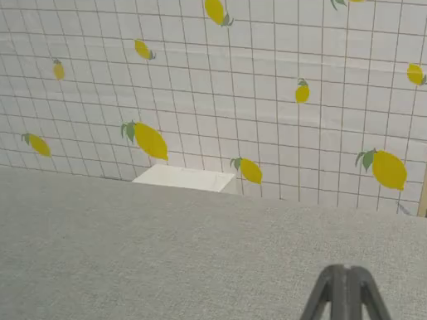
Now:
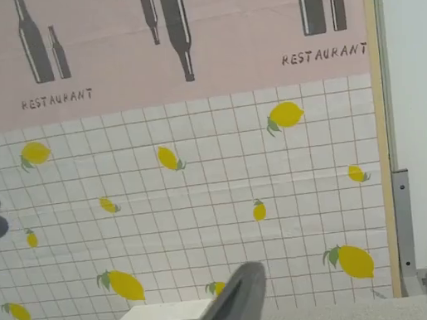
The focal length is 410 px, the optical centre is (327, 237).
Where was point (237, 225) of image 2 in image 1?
[275, 102]
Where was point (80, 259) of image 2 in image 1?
[107, 103]
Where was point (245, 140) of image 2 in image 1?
[304, 7]
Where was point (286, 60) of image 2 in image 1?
out of view
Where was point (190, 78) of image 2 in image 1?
out of view
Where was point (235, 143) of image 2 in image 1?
[292, 8]
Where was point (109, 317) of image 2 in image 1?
[130, 170]
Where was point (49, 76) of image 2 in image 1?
out of view
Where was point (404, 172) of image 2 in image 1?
out of view
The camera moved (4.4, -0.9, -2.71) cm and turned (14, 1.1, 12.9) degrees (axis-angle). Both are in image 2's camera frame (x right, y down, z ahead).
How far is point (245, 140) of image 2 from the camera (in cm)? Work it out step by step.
Same point in image 1: (304, 7)
Lens distortion: small
Without the rotation = (304, 7) rotated by (-14, -1.1, -12.9) degrees = (263, 134)
Disparity in x = 263 - 245 = 18 px
Pixels from centre = 263 - 327 = -64 px
Depth = (focal length × move right - pixels from centre × move ahead) / disparity = (410 × 4.4 - (-64) × (-2.71)) / 18 = (1804 - 173.44) / 18 = 1630.56 / 18 = 90.6 cm
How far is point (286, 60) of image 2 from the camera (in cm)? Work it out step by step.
Same point in image 1: out of view, so can't triangulate
Estimated depth ≈ 84.1 cm
